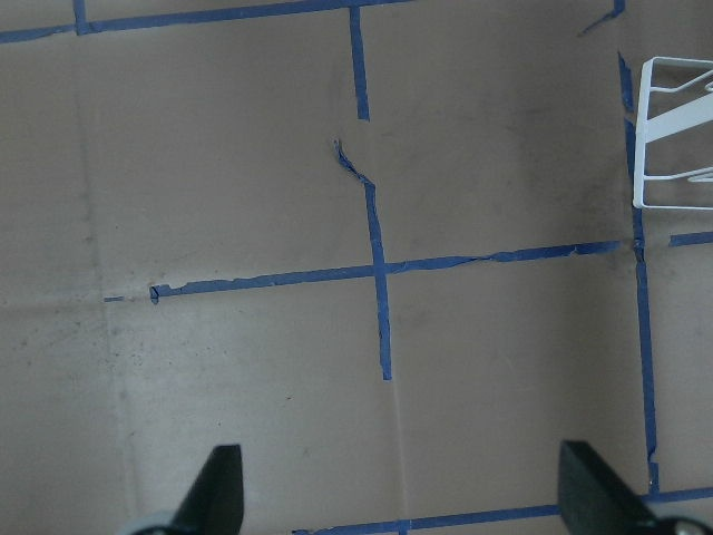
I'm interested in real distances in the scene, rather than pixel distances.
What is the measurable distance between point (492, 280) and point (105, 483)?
0.40 metres

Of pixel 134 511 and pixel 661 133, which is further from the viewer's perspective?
pixel 134 511

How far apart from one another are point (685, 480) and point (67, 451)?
57.5cm

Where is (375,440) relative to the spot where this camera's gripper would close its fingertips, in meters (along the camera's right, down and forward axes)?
(0.001, 0.103, 0.315)

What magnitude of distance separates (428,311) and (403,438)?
120 millimetres

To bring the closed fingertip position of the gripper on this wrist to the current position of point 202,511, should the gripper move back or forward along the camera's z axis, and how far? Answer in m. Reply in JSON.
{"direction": "back", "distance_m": 0.048}

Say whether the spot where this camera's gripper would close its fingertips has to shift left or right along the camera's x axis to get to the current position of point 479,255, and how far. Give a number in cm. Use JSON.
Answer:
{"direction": "right", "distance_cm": 9.5}

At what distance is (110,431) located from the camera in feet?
1.54

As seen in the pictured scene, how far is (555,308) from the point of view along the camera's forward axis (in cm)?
47.2

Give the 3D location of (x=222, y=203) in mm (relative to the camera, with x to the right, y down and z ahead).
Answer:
(-126, -55, 463)

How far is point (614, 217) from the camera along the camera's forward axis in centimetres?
46.9

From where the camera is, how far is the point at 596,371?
0.47 m

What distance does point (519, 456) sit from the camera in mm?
477

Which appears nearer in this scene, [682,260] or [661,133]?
[661,133]

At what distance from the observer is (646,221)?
1.540 ft

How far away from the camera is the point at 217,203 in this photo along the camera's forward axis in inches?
18.22

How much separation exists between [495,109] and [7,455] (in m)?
0.55

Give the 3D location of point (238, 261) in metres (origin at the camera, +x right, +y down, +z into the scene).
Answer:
(-0.112, -0.003, 0.465)

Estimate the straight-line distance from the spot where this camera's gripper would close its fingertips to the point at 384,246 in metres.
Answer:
0.32

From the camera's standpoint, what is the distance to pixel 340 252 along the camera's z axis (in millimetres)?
466

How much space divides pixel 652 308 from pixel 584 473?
0.41m

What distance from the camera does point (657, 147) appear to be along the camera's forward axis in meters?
0.47

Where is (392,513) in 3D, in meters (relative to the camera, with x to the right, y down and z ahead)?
(0.028, 0.231, 0.478)

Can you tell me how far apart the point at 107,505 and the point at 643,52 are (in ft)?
2.10
